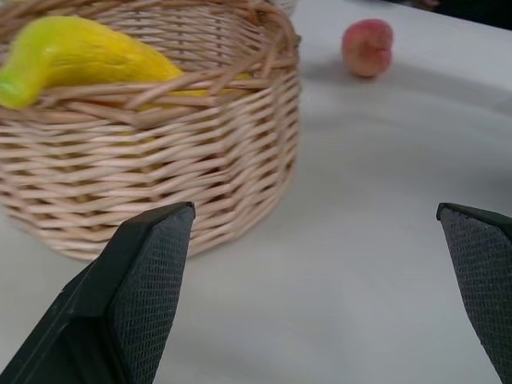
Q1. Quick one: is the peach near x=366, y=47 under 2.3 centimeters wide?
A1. No

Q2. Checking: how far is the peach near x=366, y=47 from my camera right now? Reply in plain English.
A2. The depth at the peach near x=366, y=47 is 38.4 centimeters.

